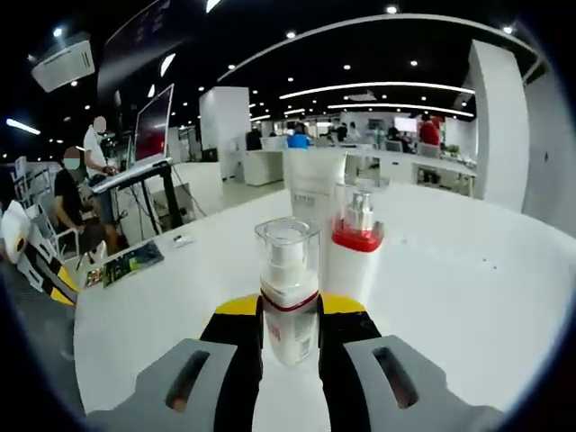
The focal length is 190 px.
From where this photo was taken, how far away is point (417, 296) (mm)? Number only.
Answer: 206
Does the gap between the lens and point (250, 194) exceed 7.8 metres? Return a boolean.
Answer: false
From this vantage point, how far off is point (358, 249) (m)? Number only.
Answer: 0.129
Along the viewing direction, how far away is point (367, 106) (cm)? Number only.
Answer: 473.9
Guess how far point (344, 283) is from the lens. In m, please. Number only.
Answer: 0.142
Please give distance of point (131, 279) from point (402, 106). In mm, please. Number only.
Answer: 6518
